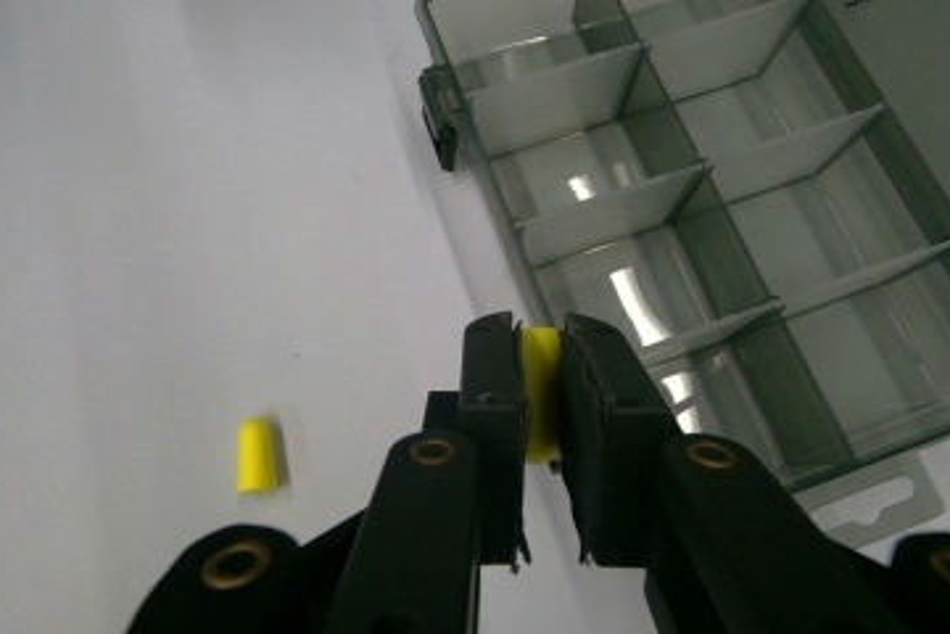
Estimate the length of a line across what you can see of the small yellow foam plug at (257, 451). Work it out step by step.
Physical span ≈ 2.4 cm
Edges: (257, 418), (257, 492)
Span in pixels = 492 - 418 = 74 px
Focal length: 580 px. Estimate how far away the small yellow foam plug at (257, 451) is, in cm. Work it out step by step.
Distance = focal length * physical span / span in pixels = 580 * 2.4 / 74 = 18.8 cm
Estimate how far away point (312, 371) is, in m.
0.205
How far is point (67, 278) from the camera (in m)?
0.218
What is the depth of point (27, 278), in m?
0.218
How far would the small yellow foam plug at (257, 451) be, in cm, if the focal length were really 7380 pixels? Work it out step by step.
Distance = focal length * physical span / span in pixels = 7380 * 2.4 / 74 = 239.4 cm
